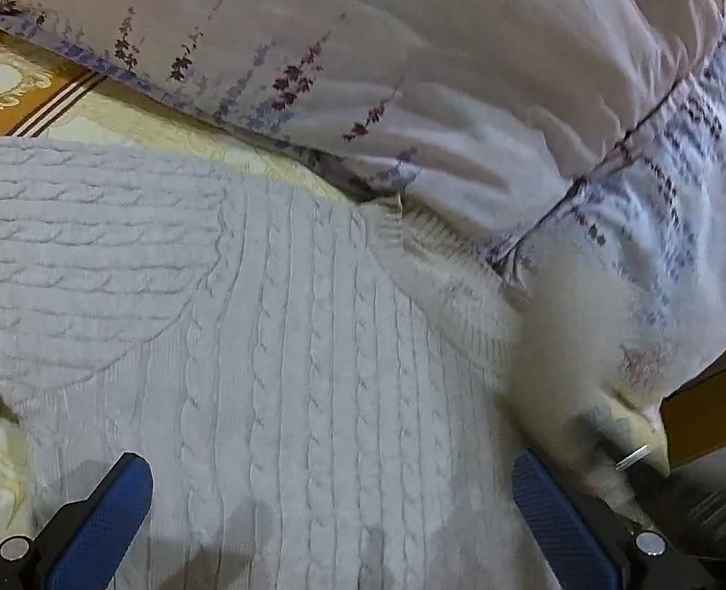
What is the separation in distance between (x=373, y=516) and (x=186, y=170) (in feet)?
0.617

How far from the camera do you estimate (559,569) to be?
0.074 metres

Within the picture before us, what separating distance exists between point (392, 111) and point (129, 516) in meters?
0.243

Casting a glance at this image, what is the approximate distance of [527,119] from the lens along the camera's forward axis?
262 mm

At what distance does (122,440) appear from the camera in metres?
0.117

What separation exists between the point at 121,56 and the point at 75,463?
0.219 metres

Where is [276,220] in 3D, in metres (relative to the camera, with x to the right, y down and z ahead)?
(-0.045, -0.040, 0.224)

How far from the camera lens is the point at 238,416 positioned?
15.6cm

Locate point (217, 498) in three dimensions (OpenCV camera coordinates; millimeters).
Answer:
(-50, 71, 133)

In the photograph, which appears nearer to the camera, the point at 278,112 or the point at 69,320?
the point at 69,320

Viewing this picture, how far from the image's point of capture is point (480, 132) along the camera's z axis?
25.5 centimetres

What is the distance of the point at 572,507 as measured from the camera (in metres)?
0.075

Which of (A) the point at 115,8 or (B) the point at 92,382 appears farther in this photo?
(A) the point at 115,8

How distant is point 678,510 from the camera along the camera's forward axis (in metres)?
0.177

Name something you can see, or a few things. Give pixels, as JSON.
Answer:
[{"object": "cream cable-knit sweater", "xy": [278, 380]}]

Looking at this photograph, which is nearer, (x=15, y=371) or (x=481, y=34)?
(x=15, y=371)

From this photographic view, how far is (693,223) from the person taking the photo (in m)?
0.306

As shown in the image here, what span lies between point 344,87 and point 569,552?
23.9 centimetres
